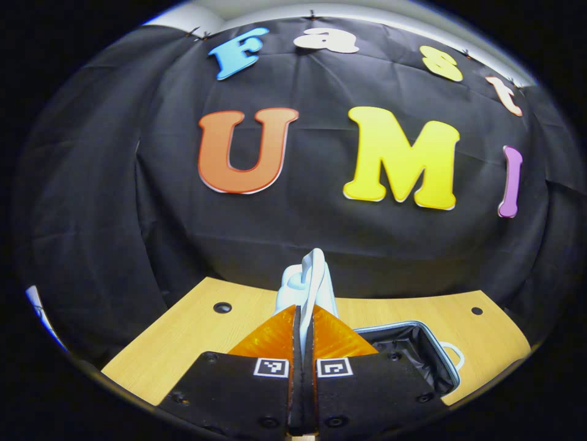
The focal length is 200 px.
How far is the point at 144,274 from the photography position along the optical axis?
1.854 ft

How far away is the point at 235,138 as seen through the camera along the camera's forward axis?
0.507 metres

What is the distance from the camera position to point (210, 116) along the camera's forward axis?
1.657 ft

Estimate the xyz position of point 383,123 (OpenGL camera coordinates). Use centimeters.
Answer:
(23.3, 29.4, -41.9)

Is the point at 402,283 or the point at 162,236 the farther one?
the point at 162,236

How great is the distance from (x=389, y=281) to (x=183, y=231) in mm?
685

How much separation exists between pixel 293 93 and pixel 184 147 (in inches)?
15.12

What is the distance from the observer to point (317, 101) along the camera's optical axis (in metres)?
0.447

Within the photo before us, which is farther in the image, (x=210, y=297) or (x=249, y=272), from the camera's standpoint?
(x=249, y=272)

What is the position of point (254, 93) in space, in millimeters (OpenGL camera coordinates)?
(-127, 439, -472)

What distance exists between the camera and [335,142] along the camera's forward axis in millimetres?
461

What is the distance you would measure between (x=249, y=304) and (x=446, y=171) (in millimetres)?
702

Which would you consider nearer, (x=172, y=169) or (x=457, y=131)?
(x=457, y=131)

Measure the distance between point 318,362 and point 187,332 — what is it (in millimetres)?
436

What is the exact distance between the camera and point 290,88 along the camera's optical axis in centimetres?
45.2

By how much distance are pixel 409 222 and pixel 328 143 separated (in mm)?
323

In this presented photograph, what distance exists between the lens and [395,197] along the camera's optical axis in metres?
0.456

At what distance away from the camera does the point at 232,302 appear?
1.608ft

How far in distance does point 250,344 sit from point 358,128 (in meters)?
0.531

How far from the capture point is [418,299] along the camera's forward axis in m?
0.494

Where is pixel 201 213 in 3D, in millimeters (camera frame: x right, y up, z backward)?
(-288, 26, -564)
